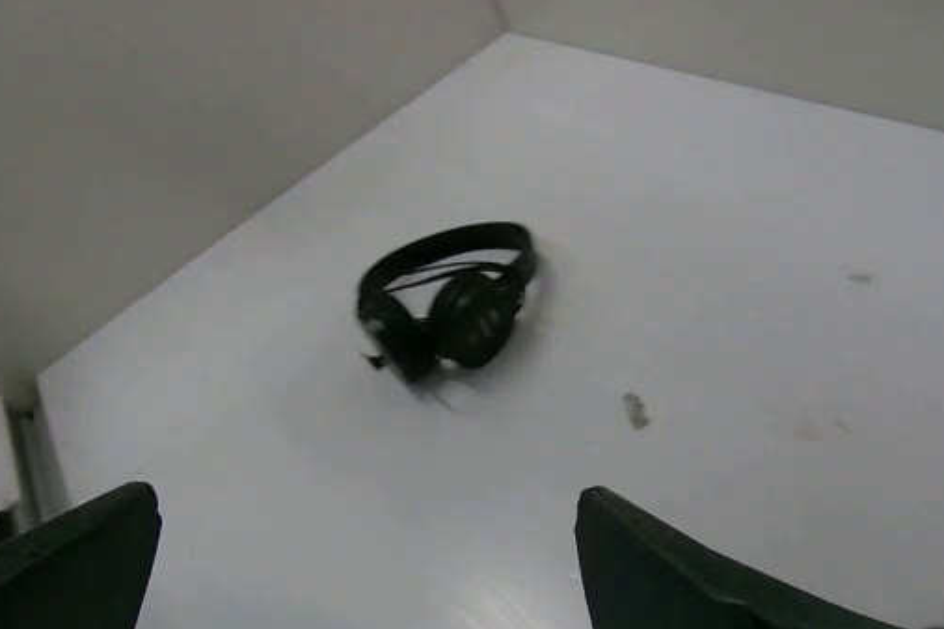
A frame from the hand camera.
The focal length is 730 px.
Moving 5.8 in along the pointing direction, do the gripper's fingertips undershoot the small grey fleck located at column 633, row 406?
yes
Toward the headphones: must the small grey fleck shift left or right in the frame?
left
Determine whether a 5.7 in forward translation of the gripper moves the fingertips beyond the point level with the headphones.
no
